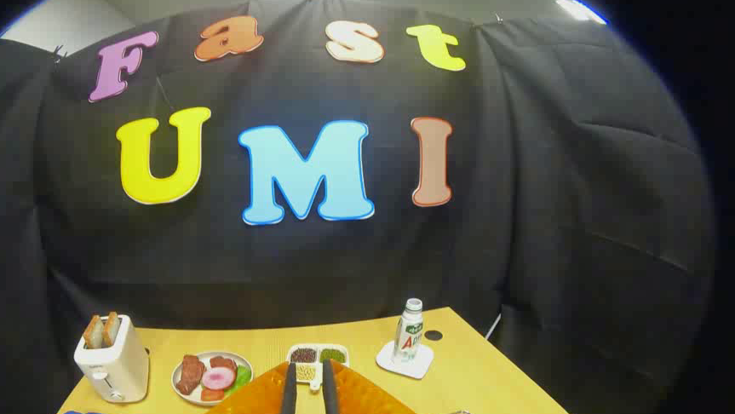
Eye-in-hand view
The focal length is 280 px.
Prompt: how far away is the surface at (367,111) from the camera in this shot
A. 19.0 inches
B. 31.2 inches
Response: B

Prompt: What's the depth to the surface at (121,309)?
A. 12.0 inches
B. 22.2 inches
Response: B

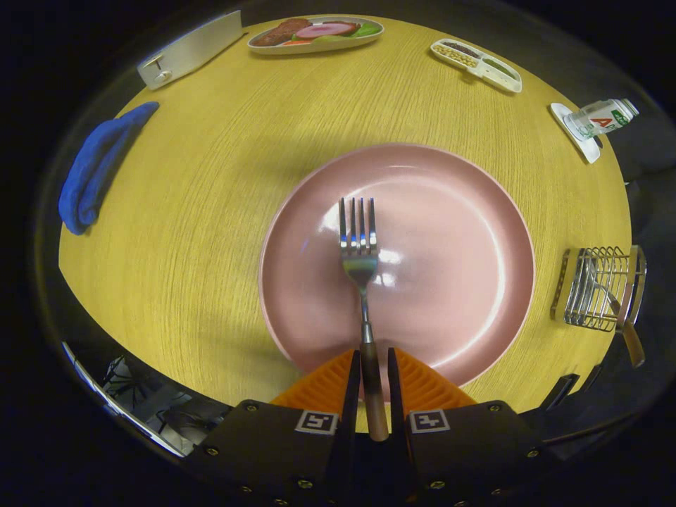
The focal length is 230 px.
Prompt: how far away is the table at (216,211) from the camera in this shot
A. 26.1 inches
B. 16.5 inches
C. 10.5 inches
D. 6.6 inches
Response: D

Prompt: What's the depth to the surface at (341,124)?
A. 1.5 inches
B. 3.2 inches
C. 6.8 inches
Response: C

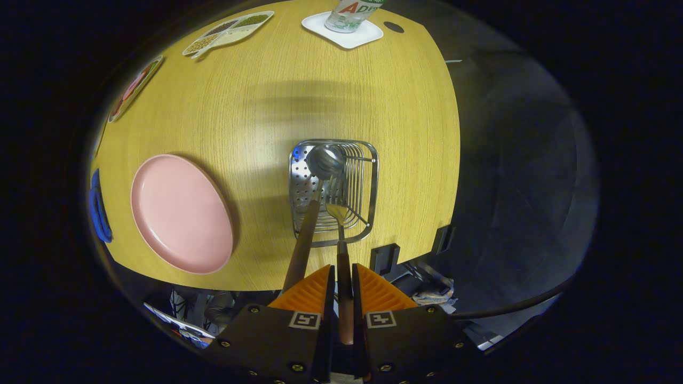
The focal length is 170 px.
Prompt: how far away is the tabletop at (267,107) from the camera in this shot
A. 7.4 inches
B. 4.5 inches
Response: A

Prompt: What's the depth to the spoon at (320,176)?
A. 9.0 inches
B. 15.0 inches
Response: A

